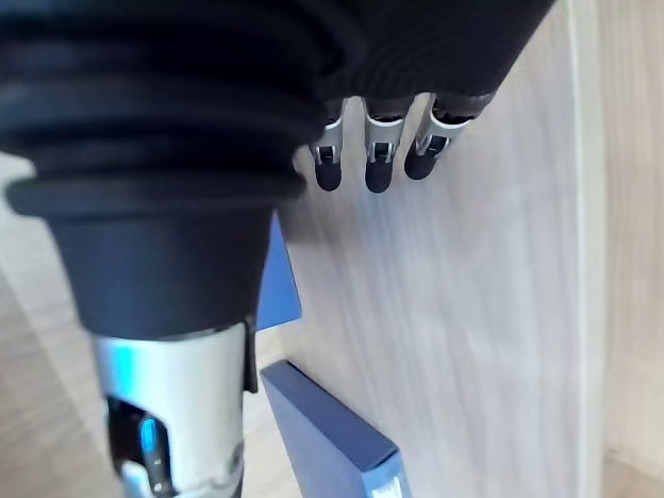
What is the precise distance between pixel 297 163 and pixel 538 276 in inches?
6.77

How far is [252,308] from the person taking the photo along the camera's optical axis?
6.2 cm

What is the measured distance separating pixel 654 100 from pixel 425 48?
0.372m

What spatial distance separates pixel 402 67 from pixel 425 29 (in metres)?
0.011

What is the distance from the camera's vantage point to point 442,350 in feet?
0.615

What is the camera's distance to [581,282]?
116 millimetres

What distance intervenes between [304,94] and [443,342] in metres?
0.165

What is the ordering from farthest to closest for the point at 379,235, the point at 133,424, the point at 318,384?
the point at 318,384 > the point at 379,235 > the point at 133,424

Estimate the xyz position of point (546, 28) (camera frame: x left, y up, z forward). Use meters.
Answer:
(-0.066, 0.068, 0.102)

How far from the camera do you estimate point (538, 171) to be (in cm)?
12.0

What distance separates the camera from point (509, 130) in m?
0.125

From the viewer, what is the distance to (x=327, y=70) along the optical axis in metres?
0.064

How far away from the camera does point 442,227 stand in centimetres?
16.4

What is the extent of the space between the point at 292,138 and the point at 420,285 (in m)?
0.147

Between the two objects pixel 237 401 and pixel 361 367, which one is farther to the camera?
pixel 361 367

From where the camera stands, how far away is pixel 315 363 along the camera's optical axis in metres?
0.329

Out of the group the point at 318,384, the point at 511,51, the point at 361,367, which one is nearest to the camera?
the point at 511,51

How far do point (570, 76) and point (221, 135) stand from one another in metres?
0.114

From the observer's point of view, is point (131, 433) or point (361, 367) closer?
point (131, 433)

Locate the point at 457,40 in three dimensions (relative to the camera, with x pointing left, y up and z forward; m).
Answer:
(-0.025, 0.041, 0.066)

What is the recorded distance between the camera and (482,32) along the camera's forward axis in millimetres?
65

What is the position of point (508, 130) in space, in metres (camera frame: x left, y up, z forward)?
(-0.066, 0.044, 0.124)

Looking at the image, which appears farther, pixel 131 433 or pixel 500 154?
pixel 500 154
